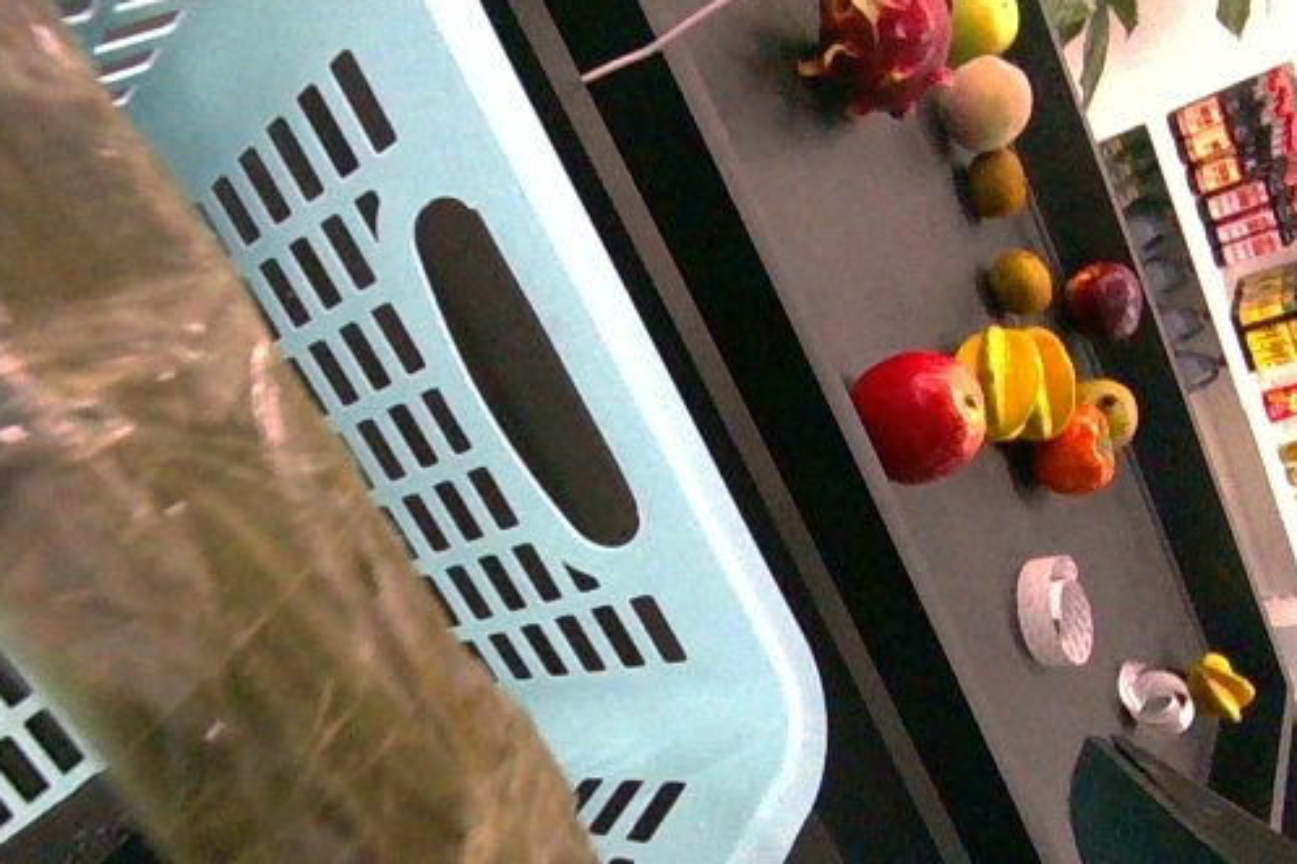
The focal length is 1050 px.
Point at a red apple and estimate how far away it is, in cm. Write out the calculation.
Pixel: (919, 400)
Opposite edges: (899, 356), (952, 470)
Apparent size = √((952 − 899)² + (470 − 356)²) = 126 px
Real size ≈ 9.0 cm
Depth = focal length × real size / apparent size = 1050 × 9.0 / 126 = 75.0 cm
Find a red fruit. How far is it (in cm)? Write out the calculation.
Pixel: (883, 14)
Opposite edges: (821, 19), (946, 55)
Apparent size = √((946 − 821)² + (55 − 19)²) = 130 px
Real size ≈ 10.2 cm
Depth = focal length × real size / apparent size = 1050 × 10.2 / 130 = 82.4 cm
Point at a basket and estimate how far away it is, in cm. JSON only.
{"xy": [317, 74], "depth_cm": 27.1}
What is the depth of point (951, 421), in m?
0.732
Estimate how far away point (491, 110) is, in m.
0.259
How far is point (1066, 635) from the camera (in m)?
0.963
